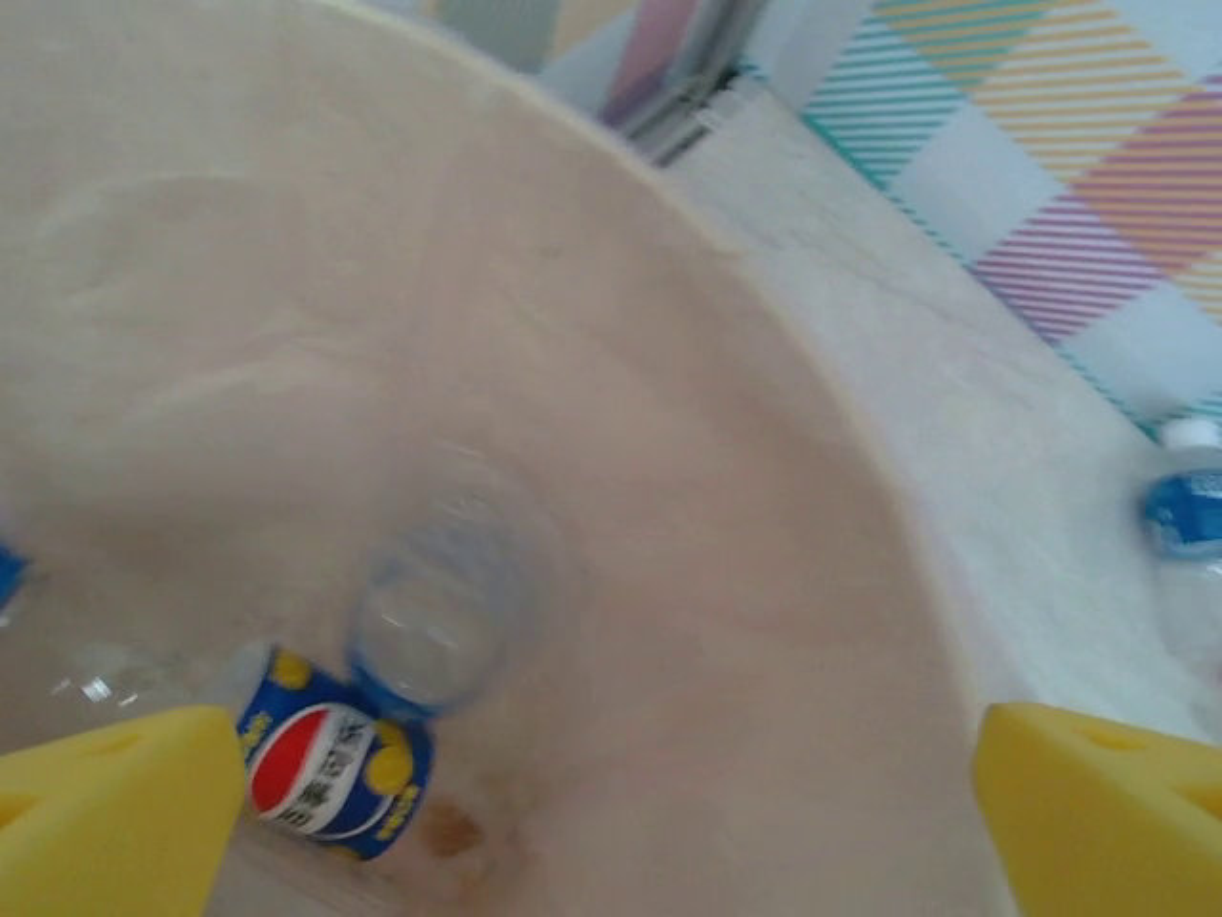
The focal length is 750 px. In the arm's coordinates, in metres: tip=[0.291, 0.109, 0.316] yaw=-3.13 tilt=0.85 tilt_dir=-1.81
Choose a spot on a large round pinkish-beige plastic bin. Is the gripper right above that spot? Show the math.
Large round pinkish-beige plastic bin: pixel (573, 287)
Spot straight below the gripper: (444, 747)
Error right in the image ≈ 0.003 m
Error up in the image ≈ 0.088 m
Image right, in the arm's axes = (cos(yaw), sin(yaw)) = (cos(-3.13), sin(-3.13)) = (-1.000, -0.012)
Image up, in the arm's axes = (-sin(yaw), cos(yaw)) = (0.012, -1.000)
Move = error right · image right + error up · image up = 0.003 · (-1.000, -0.012) + 0.088 · (0.012, -1.000) = (-0.002, -0.088) m
Goal = tip + move = (0.291, 0.109) + (-0.002, -0.088) = (0.289, 0.021) m
Distance to move = √((-0.002)² + (-0.088)²) = 0.088 m
Lined up (within 0.02 m)? 0.088 ≥ 0.02, so no
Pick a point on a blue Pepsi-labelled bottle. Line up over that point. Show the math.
Blue Pepsi-labelled bottle: pixel (337, 774)
Spot straight below the gripper: (444, 747)
Error right in the image ≈ -0.041 m
Error up in the image ≈ -0.009 m
Image right, in the arm's axes = (cos(yaw), sin(yaw)) = (cos(-3.13), sin(-3.13)) = (-1.000, -0.012)
Image up, in the arm's axes = (-sin(yaw), cos(yaw)) = (0.012, -1.000)
Move = error right · image right + error up · image up = -0.041 · (-1.000, -0.012) + (-0.009) · (0.012, -1.000) = (0.041, 0.009) m
Goal = tip + move = (0.291, 0.109) + (0.041, 0.009) = (0.332, 0.118) m
Distance to move = √(0.041² + 0.009²) = 0.042 m
Lined up before the move (within 0.02 m)? 0.042 ≥ 0.02, so no
